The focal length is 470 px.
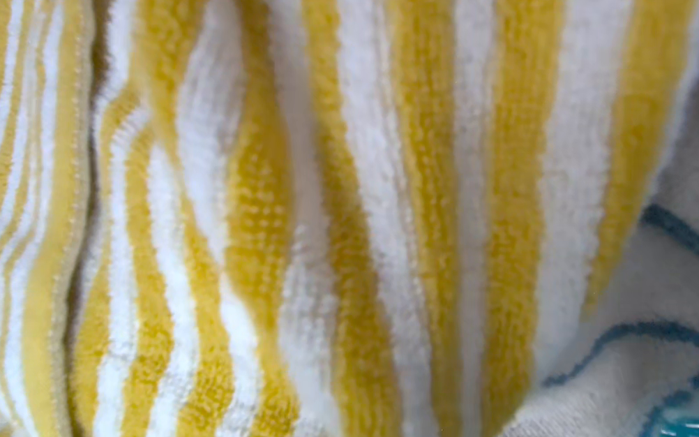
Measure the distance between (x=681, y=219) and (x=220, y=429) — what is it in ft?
0.340

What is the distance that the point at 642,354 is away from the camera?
0.315ft

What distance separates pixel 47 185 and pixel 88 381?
4.5 centimetres

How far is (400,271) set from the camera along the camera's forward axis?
0.074 metres

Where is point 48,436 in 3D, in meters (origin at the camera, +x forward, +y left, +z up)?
(0.135, 0.074, -0.052)

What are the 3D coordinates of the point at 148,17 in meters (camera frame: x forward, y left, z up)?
(0.073, 0.028, 0.027)

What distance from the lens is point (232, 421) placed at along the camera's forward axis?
0.108 meters

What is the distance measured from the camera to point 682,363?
9.0 centimetres

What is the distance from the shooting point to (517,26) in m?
0.059

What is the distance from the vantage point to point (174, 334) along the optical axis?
0.111 metres

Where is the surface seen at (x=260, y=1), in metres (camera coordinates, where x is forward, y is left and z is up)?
(0.068, 0.012, 0.028)

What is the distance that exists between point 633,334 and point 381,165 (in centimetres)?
7.3

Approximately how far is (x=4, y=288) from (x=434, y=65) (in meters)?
0.135

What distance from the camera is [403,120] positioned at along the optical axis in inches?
2.56

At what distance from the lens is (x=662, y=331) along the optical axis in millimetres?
93

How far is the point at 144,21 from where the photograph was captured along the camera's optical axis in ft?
0.242
